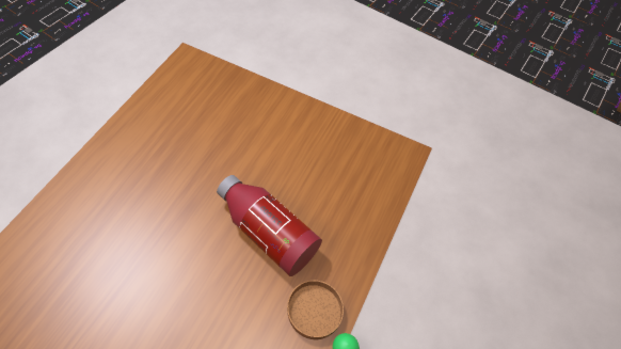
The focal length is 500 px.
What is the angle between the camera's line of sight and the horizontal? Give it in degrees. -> 58 degrees
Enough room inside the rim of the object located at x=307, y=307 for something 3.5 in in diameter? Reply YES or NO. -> NO
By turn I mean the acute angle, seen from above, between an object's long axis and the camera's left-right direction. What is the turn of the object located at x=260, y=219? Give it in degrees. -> 42 degrees
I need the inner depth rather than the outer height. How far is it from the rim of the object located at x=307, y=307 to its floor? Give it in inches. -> 0.4 in
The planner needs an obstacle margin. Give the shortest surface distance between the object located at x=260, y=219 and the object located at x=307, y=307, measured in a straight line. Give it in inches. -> 0.5 in
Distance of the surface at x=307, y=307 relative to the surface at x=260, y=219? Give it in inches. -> 4.3 in
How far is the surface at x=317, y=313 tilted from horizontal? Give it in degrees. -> 0 degrees
